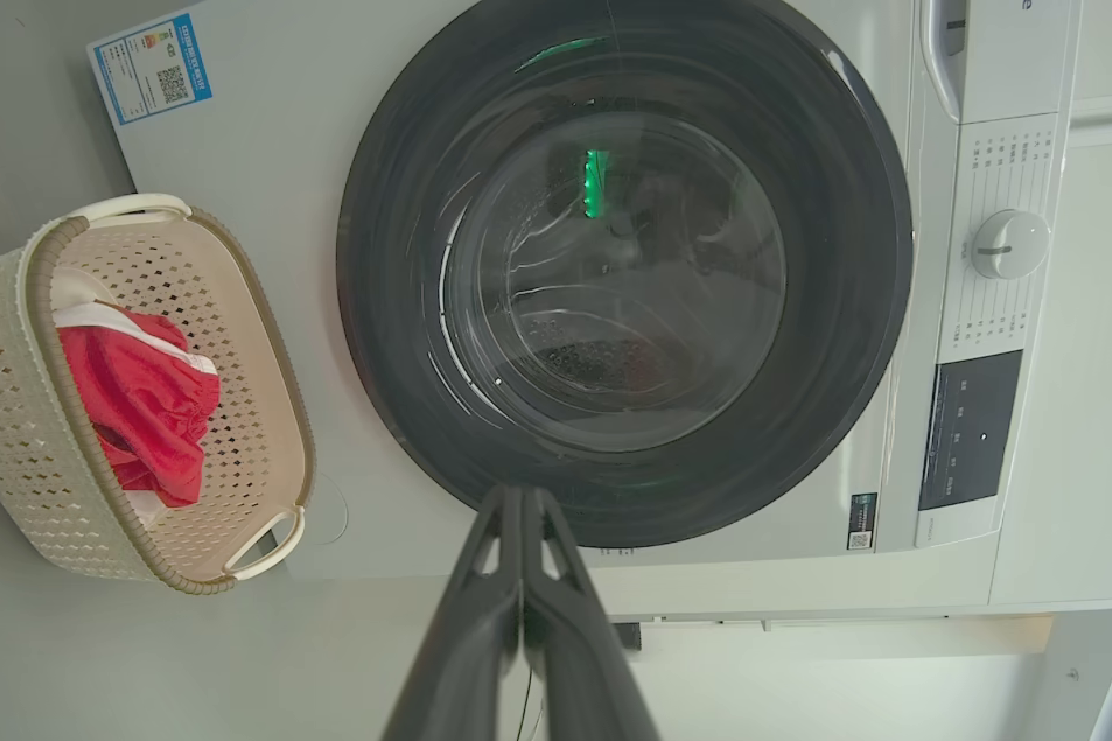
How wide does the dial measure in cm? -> 6.2
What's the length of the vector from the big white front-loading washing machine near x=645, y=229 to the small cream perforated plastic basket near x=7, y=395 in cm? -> 46.4
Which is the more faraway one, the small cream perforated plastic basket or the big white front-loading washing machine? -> big white front-loading washing machine
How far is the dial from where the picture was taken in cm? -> 46.0
